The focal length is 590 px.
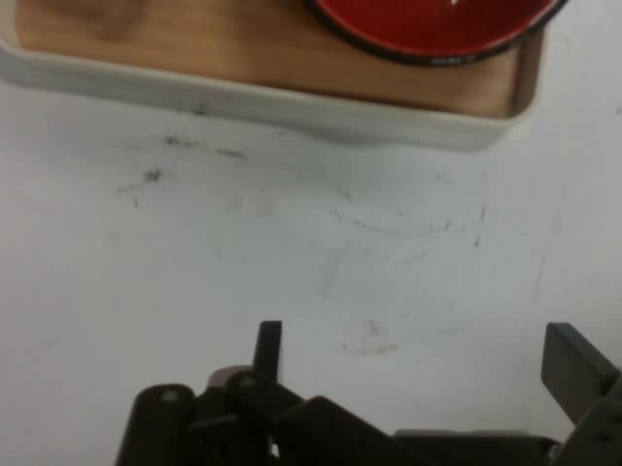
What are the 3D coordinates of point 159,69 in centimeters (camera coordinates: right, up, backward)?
(-8.6, 9.3, -33.7)

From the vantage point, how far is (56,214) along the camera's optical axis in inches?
13.45

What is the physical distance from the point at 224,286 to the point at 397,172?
12.1 centimetres

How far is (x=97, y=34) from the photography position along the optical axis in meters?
0.336

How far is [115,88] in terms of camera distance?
339mm

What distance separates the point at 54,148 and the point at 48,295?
0.085 meters

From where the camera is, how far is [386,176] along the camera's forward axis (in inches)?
13.43

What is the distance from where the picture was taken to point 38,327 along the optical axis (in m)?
0.343

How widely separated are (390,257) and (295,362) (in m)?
0.082

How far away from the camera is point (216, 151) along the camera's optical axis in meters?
0.341

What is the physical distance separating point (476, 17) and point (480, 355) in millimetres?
187

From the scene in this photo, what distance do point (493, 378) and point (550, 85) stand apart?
0.564 feet

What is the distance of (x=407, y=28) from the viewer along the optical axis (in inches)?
12.66

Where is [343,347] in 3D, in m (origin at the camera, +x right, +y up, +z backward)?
(0.019, -0.067, -0.342)

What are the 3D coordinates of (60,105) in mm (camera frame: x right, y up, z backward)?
(-144, 73, -341)

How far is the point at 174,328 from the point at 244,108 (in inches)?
5.29

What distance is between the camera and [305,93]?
1.096ft

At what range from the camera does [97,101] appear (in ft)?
1.117
